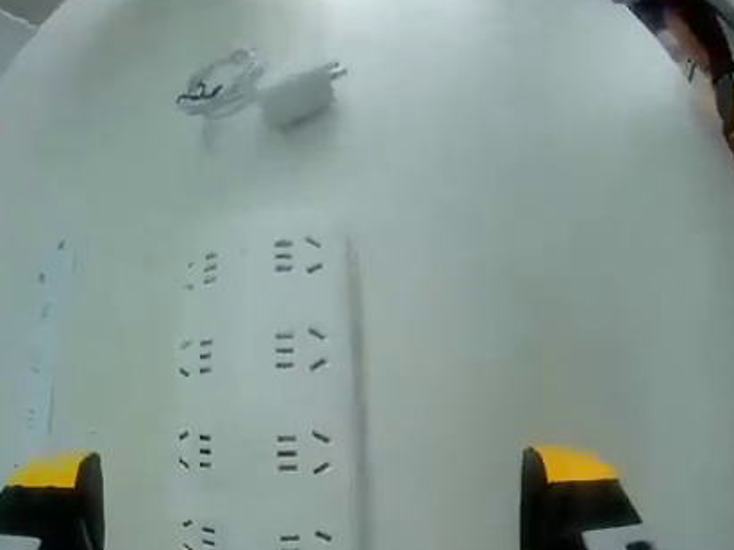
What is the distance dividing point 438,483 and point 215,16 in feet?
1.573

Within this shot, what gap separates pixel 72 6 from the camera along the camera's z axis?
547mm

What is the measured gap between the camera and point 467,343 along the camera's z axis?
0.187 meters

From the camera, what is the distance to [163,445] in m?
0.179

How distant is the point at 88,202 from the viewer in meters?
0.255

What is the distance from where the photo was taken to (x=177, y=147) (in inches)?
10.22

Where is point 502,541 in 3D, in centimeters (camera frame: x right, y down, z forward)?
(7.5, 13.1, 14.7)

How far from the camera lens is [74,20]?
0.481 metres

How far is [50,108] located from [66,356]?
0.380 meters

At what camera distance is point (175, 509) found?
137mm

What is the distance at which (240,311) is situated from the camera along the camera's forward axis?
0.562 ft

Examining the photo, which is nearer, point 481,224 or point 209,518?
point 209,518

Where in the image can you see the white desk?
[534, 281]

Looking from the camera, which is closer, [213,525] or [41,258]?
[213,525]

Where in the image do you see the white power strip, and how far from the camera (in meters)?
[250, 424], 0.151 meters

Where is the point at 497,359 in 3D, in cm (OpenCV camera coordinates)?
(6.8, 4.2, 18.2)

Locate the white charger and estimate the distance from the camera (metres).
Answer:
(299, 97), 0.233 metres

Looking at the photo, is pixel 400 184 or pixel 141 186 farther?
pixel 141 186

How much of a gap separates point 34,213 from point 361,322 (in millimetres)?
343

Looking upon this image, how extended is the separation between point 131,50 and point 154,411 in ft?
1.419
